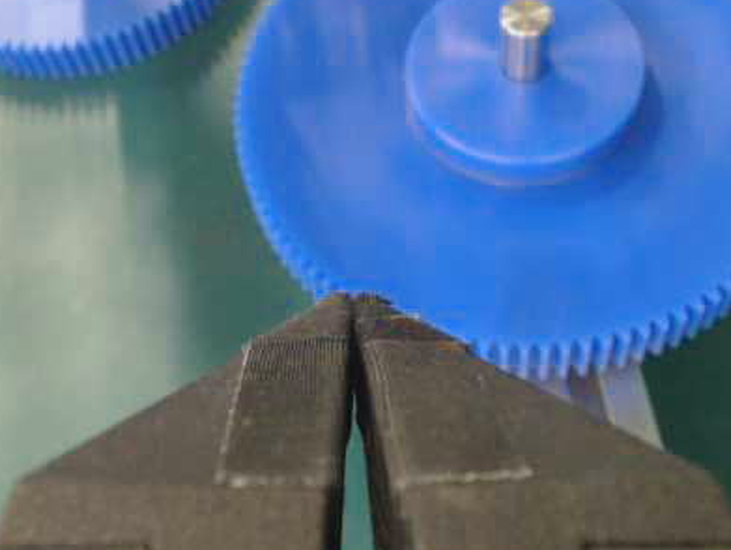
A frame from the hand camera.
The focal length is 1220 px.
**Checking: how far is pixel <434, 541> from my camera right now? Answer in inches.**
3.5

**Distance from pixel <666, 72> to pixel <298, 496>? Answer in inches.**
9.3

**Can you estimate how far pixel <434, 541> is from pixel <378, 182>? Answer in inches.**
8.5

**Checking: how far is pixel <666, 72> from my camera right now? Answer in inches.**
12.1

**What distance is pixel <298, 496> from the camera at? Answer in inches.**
3.7

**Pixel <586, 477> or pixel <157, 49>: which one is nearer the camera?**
pixel <586, 477>

